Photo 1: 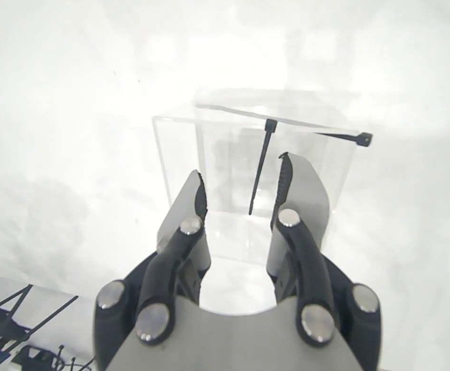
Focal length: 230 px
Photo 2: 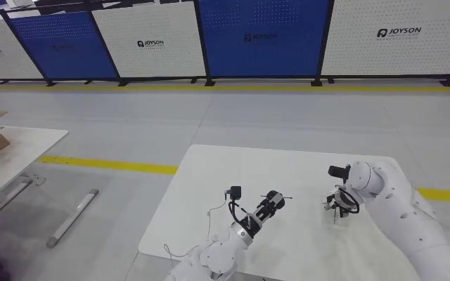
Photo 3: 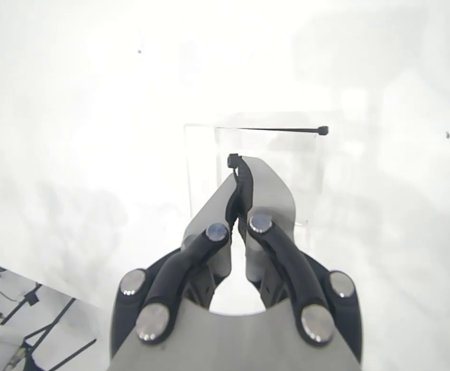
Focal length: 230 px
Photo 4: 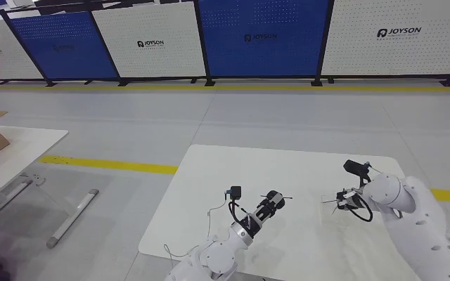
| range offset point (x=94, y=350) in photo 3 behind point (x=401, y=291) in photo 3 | 1999 mm |
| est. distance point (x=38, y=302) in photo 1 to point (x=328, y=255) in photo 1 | 3287 mm |
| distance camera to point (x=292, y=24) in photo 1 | 99 mm |
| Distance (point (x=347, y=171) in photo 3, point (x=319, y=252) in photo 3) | 76 mm |
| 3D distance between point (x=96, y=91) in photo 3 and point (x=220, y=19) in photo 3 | 152 mm |
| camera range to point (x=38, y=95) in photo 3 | 271 mm |
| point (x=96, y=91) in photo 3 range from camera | 230 mm |
